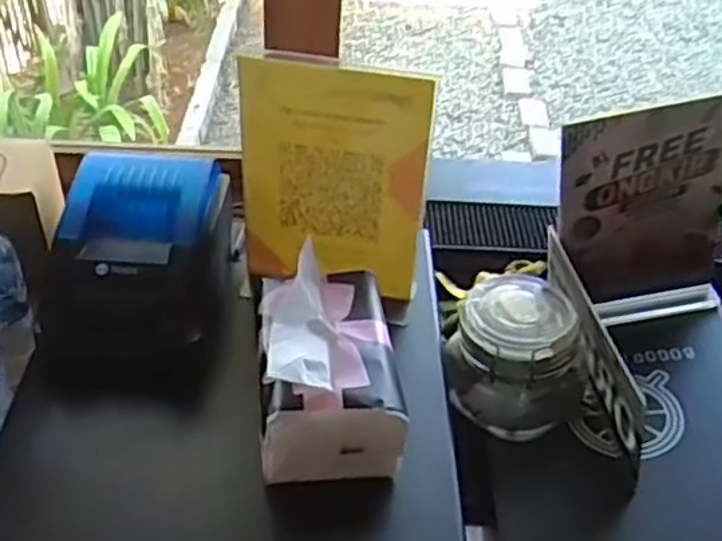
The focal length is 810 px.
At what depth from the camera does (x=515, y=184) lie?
1017mm

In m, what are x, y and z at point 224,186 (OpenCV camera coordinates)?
(-0.117, -0.072, 0.688)

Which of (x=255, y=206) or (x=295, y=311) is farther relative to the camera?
(x=255, y=206)

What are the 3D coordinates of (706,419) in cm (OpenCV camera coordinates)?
(27.7, 12.0, 66.4)

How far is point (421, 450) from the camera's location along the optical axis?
0.59m

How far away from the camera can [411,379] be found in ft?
2.09

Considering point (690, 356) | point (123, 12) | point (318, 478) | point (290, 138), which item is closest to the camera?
point (318, 478)

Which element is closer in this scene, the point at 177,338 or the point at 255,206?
the point at 177,338

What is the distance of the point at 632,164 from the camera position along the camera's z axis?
2.195 ft

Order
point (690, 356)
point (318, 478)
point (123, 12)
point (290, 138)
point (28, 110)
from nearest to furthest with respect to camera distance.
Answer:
point (318, 478) → point (290, 138) → point (690, 356) → point (28, 110) → point (123, 12)

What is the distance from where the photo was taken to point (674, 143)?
659 millimetres

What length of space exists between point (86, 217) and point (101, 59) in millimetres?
2249

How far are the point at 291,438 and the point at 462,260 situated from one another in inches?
14.69

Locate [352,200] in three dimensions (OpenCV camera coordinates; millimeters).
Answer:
(-7, -56, 646)

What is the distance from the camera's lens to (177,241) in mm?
611

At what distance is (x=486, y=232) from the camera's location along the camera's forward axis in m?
0.88

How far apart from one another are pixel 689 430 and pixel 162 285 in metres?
0.43

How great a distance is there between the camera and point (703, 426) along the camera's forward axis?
2.156ft

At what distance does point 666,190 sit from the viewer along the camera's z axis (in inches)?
27.73

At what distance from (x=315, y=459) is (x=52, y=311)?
233mm

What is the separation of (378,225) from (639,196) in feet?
0.76

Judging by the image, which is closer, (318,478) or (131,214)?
(318,478)

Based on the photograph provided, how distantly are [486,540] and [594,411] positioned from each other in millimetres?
145
